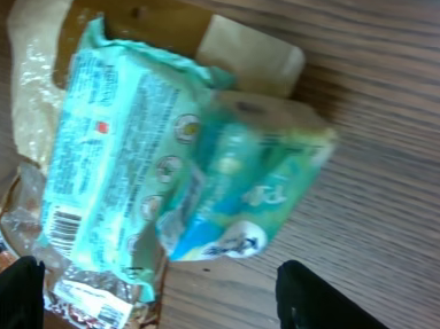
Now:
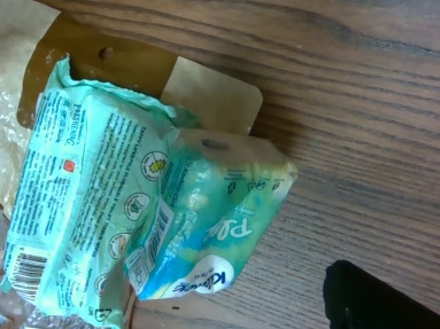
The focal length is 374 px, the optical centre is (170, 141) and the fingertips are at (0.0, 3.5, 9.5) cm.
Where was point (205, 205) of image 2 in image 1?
[238, 170]
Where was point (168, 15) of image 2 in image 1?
out of view
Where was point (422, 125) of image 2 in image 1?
out of view
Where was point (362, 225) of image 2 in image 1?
[407, 196]
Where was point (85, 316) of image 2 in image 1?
[118, 273]
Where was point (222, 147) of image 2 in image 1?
[258, 110]
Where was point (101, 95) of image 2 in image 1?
[134, 56]
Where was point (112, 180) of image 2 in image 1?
[144, 142]
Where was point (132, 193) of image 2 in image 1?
[165, 155]
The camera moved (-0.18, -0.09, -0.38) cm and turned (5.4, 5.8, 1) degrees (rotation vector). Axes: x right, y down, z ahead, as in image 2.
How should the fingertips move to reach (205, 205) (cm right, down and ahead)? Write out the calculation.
Same point in image 1: (238, 170)
Lens distortion: small
With the camera's turn undone = (238, 170) rotated by (-5.4, -5.8, -1) degrees = (201, 204)
Disparity in x = 201 - 205 = -4 px, too small to triangulate
Depth by eye ~ 13.8 cm
Right of the camera = (x - centre x) * depth / focal length = (205 - 170) * 13.8 / 374 = 1.3 cm
Down from the camera = (y - centre y) * depth / focal length = (205 - 141) * 13.8 / 374 = 2.4 cm
Offset = (right, down, depth) - fingertips = (1.3, 2.4, 13.8) - (0.0, 3.5, 9.5) = (1.3, -1.1, 4.3) cm
Would the fingertips close on that exact spot? no
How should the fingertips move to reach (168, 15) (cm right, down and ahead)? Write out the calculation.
Same point in image 1: out of view, so can't triangulate
Depth by eye ~ 17.5 cm
Right of the camera = (x - centre x) * depth / focal length = (168 - 170) * 17.5 / 374 = -0.1 cm
Down from the camera = (y - centre y) * depth / focal length = (15 - 141) * 17.5 / 374 = -5.9 cm
Offset = (right, down, depth) - fingertips = (-0.1, -5.9, 17.5) - (0.0, 3.5, 9.5) = (-0.1, -9.4, 8.0) cm
Would the fingertips close on that exact spot? no
